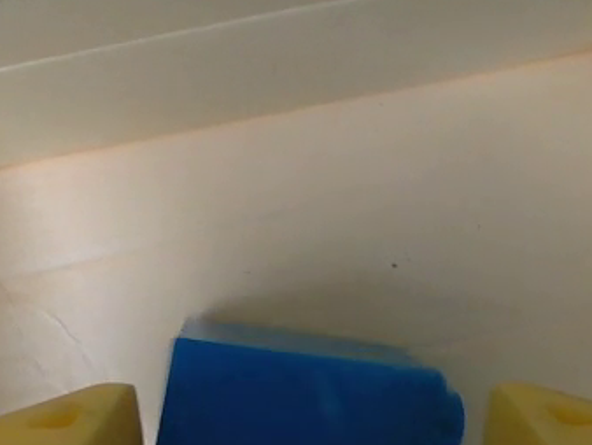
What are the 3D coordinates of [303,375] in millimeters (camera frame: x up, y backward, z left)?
(-20, -92, -1)

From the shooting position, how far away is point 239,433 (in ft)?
0.301

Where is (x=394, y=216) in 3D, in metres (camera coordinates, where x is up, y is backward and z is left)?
(0.001, -0.131, -0.019)

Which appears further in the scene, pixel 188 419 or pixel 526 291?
pixel 526 291

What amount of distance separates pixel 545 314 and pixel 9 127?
0.102 meters

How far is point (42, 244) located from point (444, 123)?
0.080m

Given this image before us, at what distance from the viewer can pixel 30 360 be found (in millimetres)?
131

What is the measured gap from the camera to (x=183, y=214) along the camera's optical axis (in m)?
0.131

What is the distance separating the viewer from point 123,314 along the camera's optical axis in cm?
13.1

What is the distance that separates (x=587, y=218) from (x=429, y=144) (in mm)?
33

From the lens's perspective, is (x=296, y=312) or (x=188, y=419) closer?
(x=188, y=419)

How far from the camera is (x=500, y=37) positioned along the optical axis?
4.45 inches

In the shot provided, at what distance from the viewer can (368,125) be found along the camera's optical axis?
13.1 centimetres

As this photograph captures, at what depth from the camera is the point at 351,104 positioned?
131 mm

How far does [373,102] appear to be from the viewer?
131 millimetres

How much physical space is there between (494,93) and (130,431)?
89 mm

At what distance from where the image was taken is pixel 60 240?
131 millimetres

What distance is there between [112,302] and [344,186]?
49mm

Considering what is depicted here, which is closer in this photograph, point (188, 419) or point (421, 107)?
point (188, 419)

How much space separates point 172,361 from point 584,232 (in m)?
0.083

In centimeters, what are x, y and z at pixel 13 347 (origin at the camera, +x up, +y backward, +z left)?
(-2.3, -13.1, 5.3)
